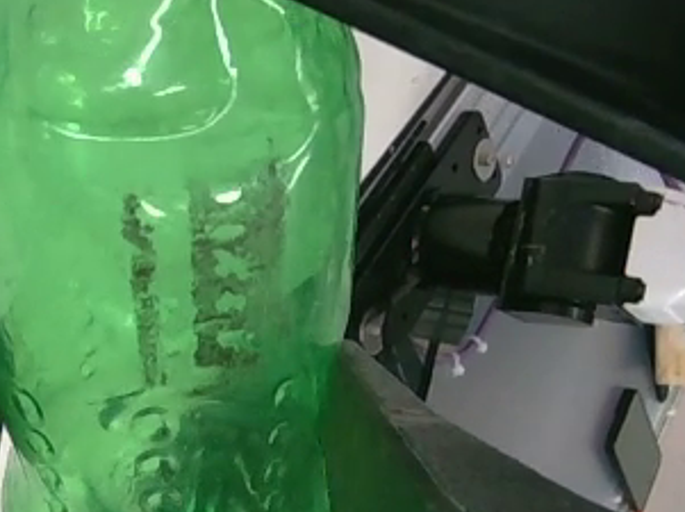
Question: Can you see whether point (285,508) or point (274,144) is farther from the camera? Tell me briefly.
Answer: Farther: point (285,508)

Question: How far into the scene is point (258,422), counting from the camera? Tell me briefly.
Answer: Maybe 12.9 centimeters.

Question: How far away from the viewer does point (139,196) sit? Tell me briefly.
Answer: That's 11.0 centimeters.

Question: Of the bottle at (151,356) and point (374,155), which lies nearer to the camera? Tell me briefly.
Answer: The nearer one is the bottle at (151,356).

